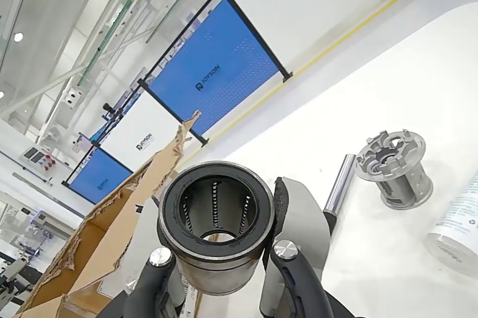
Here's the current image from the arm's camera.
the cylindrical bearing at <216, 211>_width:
4.6 cm.
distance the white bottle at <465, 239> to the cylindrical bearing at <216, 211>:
15.3 cm.
